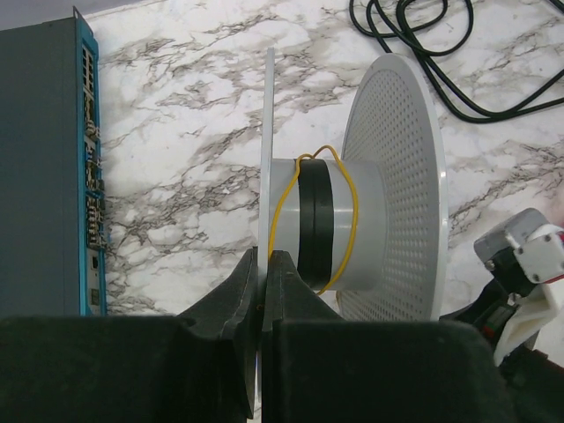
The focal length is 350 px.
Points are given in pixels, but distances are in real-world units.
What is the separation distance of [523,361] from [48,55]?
550 mm

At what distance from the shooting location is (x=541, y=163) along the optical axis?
0.393 metres

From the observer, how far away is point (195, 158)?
0.413 metres

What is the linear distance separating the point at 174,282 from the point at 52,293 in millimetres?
114

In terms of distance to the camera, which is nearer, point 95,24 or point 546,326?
point 546,326

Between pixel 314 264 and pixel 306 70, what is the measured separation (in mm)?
335

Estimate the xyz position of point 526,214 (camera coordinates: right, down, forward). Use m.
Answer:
(0.132, -0.001, 0.186)

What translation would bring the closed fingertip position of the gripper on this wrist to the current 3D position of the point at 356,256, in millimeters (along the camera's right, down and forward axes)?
(44, 3, 31)

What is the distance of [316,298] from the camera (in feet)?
0.300

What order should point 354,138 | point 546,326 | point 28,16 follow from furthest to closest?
1. point 28,16
2. point 546,326
3. point 354,138

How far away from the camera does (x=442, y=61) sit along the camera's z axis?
17.16 inches

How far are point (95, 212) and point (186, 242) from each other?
0.333ft

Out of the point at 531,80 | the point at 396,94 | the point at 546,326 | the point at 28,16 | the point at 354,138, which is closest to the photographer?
the point at 396,94

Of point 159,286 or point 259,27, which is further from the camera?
point 259,27

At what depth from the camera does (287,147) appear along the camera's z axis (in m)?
0.412

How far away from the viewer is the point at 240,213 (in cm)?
39.1

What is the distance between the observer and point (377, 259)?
179 millimetres

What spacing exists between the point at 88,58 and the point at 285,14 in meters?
0.266

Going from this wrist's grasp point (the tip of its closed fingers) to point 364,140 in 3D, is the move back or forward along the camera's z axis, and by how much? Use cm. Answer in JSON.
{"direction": "forward", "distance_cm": 6.3}

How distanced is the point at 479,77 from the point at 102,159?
1.565 ft

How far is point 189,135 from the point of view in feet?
1.384

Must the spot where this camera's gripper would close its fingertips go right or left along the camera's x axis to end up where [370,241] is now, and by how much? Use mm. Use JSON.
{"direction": "right", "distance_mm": 51}

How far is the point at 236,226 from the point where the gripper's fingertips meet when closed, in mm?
243

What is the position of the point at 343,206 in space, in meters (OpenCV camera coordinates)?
(0.031, -0.005, 0.179)

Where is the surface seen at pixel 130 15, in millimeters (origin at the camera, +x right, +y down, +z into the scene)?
(-216, -281, 479)

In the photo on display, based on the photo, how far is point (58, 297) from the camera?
330 millimetres

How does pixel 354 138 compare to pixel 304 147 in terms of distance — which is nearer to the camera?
pixel 354 138
